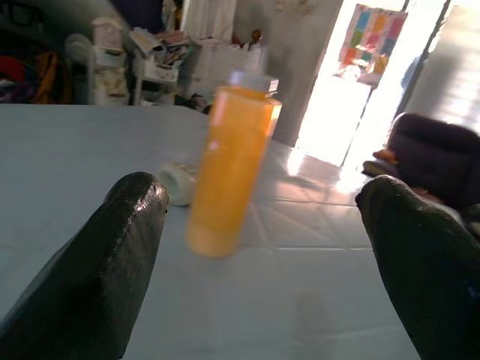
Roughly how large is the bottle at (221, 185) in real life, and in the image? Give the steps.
Actual span ~ 16.9 cm
Opposite edges: (200, 253), (257, 74)
Span in the image = sqrt((257 - 200)**2 + (253 - 74)**2) = 188 px
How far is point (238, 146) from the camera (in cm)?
24.9
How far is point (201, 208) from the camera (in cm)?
27.7
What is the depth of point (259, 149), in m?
0.256
